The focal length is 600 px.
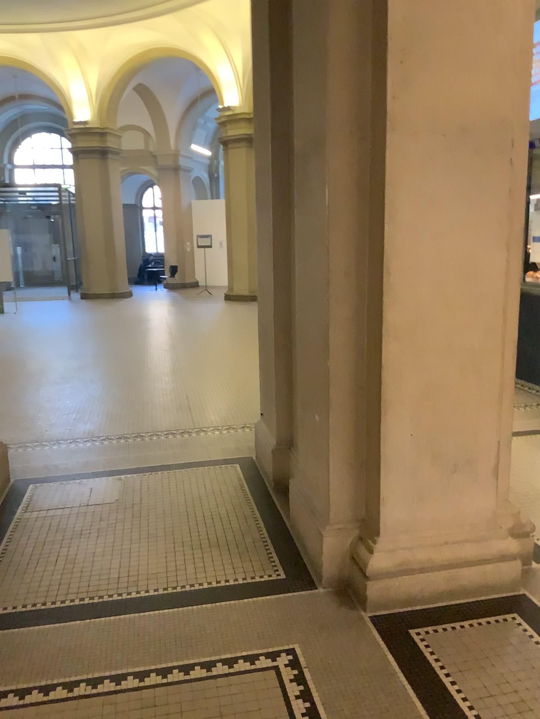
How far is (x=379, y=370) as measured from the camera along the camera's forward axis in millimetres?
2436

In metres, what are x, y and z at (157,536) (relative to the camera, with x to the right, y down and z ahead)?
(-0.59, 0.97, 3.14)

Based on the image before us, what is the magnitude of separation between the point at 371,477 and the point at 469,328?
78cm

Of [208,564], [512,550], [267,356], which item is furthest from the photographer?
[267,356]

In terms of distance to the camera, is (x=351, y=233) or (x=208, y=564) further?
(x=208, y=564)

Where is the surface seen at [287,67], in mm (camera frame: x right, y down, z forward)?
(97, -1535, 3223)

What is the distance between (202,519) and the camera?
3346 millimetres

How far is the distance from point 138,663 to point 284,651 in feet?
1.77

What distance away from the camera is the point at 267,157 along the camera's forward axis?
347 centimetres

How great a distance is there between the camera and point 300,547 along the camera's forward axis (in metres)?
3.01

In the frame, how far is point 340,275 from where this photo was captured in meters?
2.56

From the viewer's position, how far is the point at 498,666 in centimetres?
216

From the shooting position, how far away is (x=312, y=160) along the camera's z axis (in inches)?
104

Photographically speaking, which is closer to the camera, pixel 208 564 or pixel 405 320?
pixel 405 320

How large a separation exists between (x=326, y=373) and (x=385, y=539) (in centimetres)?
75

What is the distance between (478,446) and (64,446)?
313 centimetres

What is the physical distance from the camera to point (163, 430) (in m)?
4.83

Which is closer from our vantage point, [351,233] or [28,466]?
[351,233]

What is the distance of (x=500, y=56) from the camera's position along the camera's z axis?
2.26 metres

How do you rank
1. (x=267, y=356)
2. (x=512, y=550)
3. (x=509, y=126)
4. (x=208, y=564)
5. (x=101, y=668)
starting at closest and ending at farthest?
1. (x=101, y=668)
2. (x=509, y=126)
3. (x=512, y=550)
4. (x=208, y=564)
5. (x=267, y=356)

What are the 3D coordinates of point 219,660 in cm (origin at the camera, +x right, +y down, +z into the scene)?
(-18, 114, 221)

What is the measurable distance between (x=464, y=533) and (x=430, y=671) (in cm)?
65

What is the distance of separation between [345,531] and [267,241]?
1.75m
